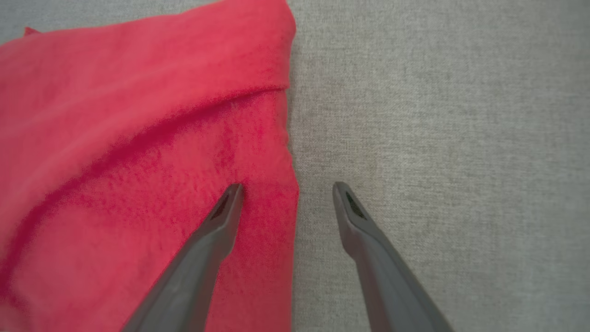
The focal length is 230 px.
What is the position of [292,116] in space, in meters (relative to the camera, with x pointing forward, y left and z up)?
(0.125, 0.002, 0.037)

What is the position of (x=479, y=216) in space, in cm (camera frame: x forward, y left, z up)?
(10.5, -8.7, -1.6)

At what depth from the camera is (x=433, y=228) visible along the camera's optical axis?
0.354ft

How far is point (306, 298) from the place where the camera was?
11.6 centimetres

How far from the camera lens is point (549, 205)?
10.1 cm

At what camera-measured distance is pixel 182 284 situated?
6.4cm

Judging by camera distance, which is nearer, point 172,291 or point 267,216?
point 172,291

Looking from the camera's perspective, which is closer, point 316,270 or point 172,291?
point 172,291

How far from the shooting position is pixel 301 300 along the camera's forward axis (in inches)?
4.56

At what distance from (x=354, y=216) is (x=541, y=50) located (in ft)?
0.45

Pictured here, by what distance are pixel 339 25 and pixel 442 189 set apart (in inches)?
4.21

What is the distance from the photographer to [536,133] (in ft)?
0.34

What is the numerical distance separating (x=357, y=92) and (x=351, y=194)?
0.189 feet

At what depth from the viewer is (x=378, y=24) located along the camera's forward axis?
0.12m

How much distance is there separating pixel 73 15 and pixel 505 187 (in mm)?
322

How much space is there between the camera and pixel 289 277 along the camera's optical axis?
111 millimetres

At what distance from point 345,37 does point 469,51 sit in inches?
2.58

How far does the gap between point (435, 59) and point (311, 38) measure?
0.225 feet

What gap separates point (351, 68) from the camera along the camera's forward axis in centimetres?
12.3

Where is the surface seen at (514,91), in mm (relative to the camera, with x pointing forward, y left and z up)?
(109, -110, 47)

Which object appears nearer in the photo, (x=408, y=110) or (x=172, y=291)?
(x=172, y=291)
